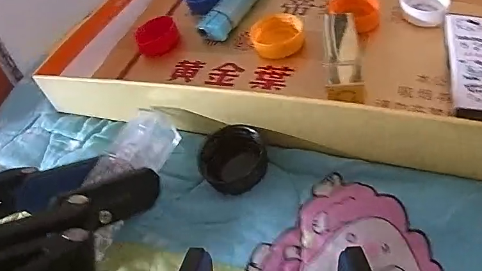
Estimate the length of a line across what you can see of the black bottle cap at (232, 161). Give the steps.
Actual size ≈ 3.2 cm
Edges: (232, 125), (232, 194)
Apparent size = 194 - 125 = 69 px
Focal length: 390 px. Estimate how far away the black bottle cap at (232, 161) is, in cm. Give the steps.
Distance = focal length * actual size / apparent size = 390 * 3.2 / 69 = 18.1 cm
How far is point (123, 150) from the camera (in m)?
0.171
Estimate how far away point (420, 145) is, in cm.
14.8
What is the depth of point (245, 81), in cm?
21.6
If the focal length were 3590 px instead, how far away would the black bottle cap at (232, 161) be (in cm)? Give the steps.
Distance = focal length * actual size / apparent size = 3590 * 3.2 / 69 = 166.5 cm
